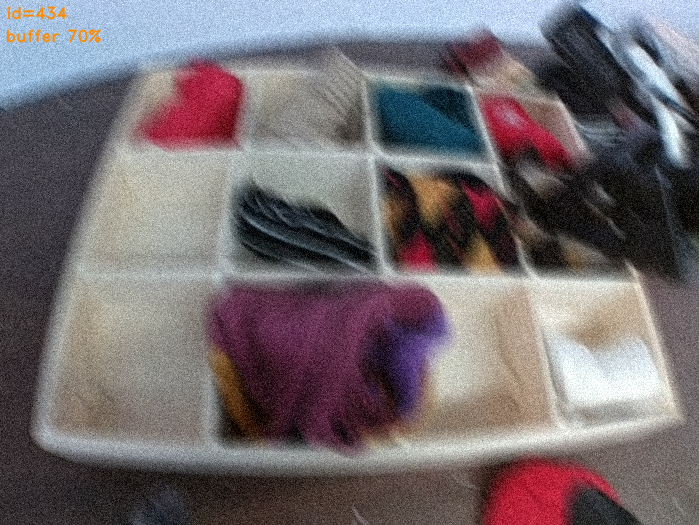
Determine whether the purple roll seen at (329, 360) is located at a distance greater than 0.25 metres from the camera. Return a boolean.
false
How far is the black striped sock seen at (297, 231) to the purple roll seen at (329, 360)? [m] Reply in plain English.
Somewhere around 0.099 metres.
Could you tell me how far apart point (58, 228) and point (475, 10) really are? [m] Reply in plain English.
I get 0.481 metres.
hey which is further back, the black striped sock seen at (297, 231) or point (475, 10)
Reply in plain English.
point (475, 10)
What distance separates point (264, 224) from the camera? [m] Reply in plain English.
0.247 metres.
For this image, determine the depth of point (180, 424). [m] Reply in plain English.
It's about 0.223 metres away.
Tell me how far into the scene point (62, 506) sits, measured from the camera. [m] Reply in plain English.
0.188 metres, roughly.
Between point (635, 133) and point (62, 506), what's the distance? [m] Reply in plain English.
About 0.379 metres, straight-line.
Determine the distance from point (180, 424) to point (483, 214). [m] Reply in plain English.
Close to 0.207 metres.
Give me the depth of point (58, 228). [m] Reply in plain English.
I'd say 0.279 metres.
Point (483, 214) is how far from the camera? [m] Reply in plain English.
Approximately 0.252 metres.
